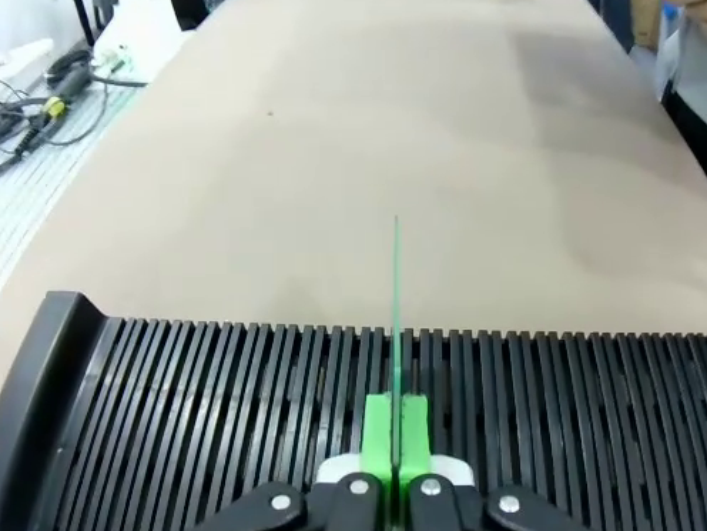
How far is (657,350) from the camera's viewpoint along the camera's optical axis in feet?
0.796

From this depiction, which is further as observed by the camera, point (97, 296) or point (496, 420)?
point (97, 296)

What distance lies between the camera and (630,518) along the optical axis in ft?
0.606

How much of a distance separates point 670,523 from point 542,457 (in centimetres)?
7.2

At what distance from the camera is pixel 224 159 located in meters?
0.433

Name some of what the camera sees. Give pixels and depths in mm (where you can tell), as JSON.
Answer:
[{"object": "PCB", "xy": [396, 346]}, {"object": "rack", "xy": [217, 403], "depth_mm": 248}]

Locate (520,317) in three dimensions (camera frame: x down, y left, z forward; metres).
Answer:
(0.031, -0.100, 0.294)

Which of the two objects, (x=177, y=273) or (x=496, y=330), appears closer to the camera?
(x=496, y=330)

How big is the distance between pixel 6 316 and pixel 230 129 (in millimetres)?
264

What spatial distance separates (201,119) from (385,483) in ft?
1.499

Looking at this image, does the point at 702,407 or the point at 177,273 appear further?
the point at 177,273

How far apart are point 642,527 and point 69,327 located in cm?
31.5

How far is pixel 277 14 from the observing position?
2.255 feet

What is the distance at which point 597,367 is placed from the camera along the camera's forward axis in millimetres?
242

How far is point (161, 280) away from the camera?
13.43 inches

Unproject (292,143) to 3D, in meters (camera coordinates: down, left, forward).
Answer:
(-0.107, 0.054, 0.440)

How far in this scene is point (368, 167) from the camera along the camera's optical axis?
40.5cm

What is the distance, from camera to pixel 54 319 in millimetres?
263
